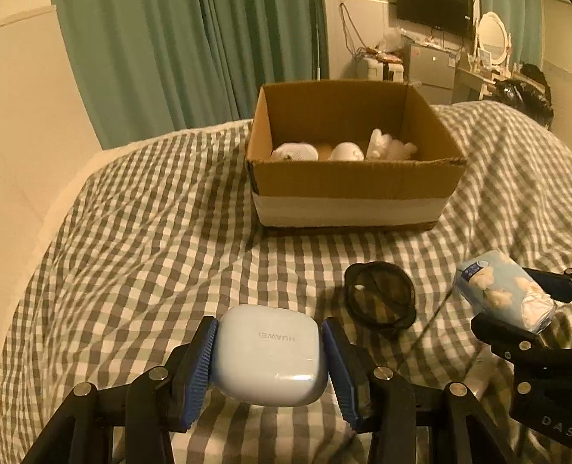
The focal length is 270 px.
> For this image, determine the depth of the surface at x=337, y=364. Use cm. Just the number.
8.7
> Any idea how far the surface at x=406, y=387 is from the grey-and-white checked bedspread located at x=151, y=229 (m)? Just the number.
0.316
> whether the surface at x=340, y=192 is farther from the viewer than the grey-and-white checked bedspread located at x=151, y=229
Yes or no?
no
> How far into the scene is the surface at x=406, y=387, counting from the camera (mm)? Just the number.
65
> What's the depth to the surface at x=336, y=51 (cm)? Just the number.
175.6
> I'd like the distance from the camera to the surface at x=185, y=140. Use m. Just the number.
0.469
